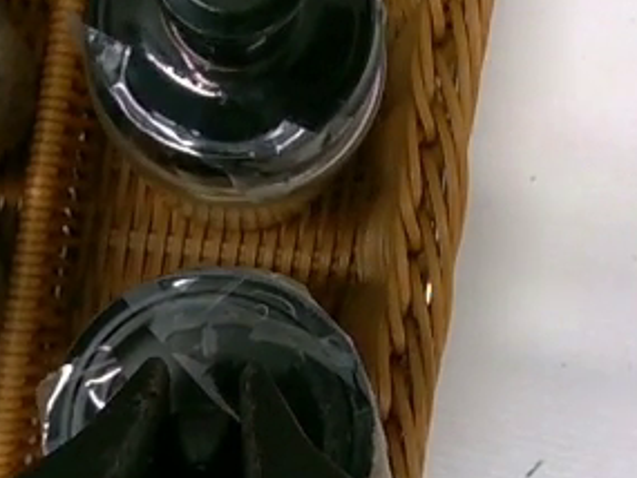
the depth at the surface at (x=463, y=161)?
Around 8.8 inches.

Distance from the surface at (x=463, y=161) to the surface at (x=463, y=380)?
I get 3.5 inches.

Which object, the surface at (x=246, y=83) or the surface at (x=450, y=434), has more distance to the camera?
That's the surface at (x=450, y=434).

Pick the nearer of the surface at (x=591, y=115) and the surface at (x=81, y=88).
The surface at (x=81, y=88), by the look of it.

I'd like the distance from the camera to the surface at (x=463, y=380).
11.2 inches or so.

